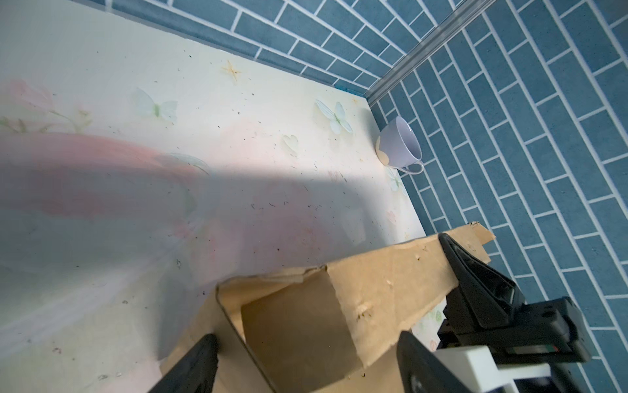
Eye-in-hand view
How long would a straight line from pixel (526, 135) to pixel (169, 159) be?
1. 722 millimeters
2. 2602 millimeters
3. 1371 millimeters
1.
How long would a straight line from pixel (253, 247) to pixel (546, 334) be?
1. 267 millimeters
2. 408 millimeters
1.
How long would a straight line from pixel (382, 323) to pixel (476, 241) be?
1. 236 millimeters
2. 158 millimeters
1.
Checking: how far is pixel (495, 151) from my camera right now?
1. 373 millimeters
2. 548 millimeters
2.
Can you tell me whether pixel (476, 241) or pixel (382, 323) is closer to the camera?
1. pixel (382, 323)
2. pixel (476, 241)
1.
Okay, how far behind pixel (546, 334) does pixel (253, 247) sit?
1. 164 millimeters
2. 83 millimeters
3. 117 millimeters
3.
